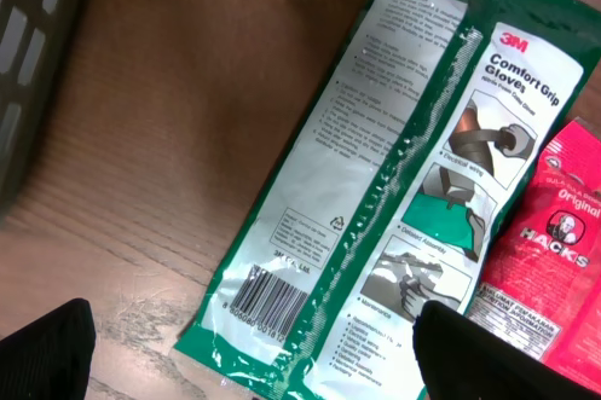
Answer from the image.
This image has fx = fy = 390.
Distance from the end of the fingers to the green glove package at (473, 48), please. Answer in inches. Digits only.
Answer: 8.4
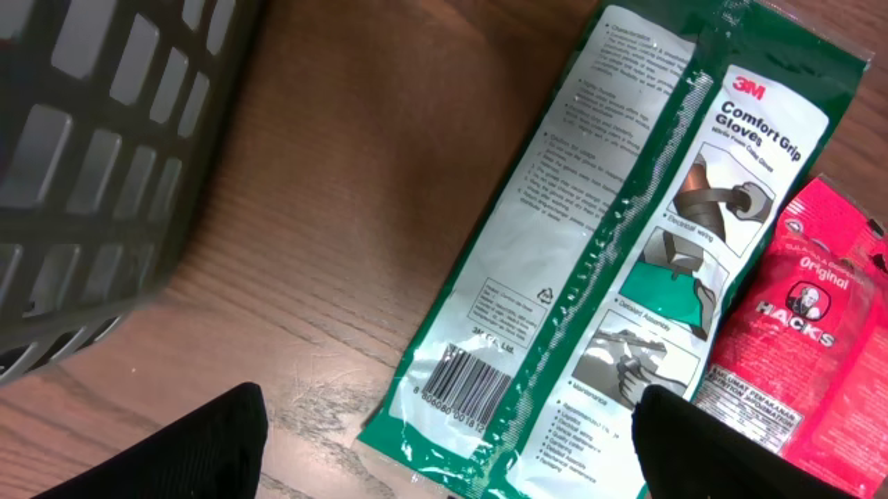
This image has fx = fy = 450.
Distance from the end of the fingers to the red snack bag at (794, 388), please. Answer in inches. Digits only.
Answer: 8.0
